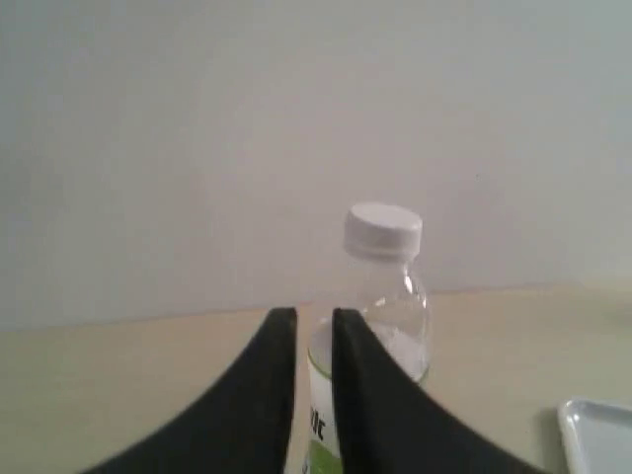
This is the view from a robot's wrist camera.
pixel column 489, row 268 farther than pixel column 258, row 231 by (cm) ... 10.1
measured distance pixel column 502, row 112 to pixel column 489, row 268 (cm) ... 20.0
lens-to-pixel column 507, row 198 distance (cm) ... 58.7
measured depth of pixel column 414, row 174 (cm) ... 54.3
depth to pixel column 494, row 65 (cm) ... 51.4
